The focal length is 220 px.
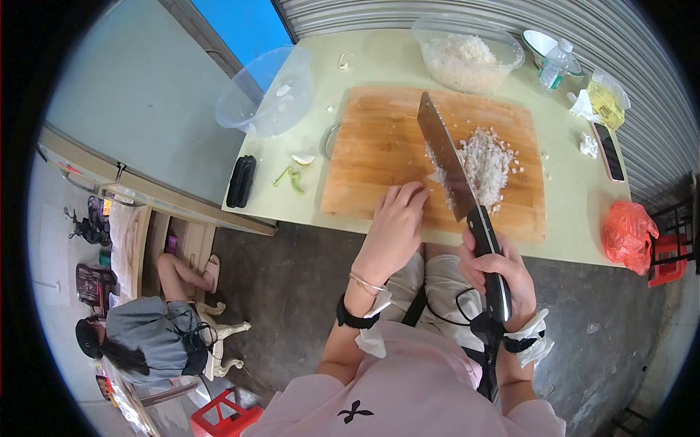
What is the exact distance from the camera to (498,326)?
238 millimetres

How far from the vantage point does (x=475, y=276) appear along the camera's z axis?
0.21m

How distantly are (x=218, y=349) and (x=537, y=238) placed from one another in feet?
4.37

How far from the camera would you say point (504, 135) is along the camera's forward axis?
32.8 cm

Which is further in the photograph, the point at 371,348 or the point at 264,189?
the point at 264,189

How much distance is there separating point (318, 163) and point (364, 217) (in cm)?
14.1

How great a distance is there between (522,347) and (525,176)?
27.2cm

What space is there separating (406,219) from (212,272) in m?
1.46

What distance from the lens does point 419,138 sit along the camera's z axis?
0.35 meters

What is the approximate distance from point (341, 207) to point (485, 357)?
1.482ft

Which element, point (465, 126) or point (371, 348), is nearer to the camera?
point (371, 348)

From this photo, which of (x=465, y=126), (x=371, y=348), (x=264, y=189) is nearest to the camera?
(x=371, y=348)

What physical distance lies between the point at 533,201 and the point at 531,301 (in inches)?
7.28

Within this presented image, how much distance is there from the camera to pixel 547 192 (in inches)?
12.01

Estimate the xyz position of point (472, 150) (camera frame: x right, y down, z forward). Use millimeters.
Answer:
(171, -123, 328)

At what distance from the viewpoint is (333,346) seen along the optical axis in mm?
292

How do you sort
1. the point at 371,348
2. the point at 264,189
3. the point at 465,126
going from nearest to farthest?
the point at 371,348 < the point at 465,126 < the point at 264,189

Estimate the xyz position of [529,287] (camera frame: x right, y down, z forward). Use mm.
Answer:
(173, 68, 191)

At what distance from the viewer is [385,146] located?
1.183 feet

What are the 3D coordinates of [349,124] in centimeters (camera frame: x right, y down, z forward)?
(-3.7, -18.4, 38.1)

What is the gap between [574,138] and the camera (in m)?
0.32

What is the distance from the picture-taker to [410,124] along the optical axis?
0.36 metres
